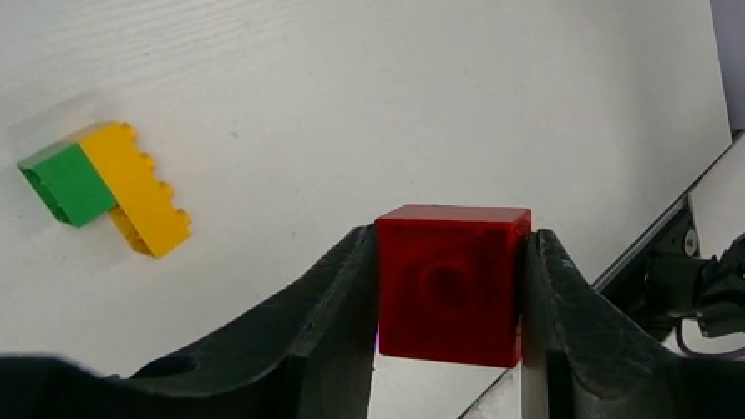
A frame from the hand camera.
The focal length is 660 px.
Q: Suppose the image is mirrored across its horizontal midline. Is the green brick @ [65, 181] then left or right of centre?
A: left
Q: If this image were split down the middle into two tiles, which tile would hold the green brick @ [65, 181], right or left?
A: left
